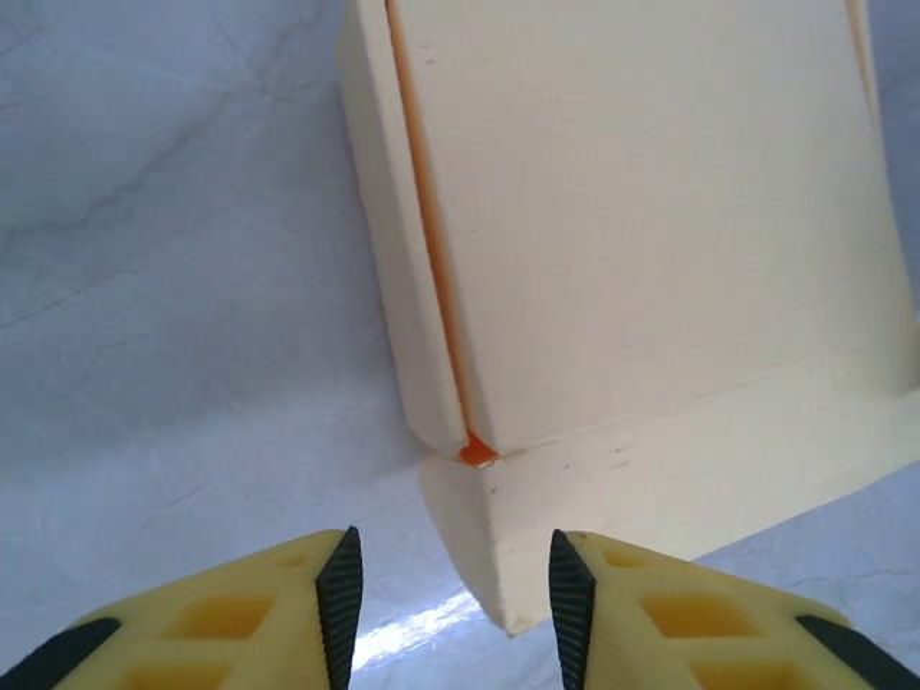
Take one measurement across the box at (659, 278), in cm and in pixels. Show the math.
Real size ≈ 14.7 cm
Endpoints: (388, 324), (897, 239)
Apparent size = sqrt((897 - 388)^2 + (324 - 239)^2) = 516 px
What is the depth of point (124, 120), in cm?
13.8
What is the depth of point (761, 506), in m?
0.143
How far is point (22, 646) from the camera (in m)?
0.131
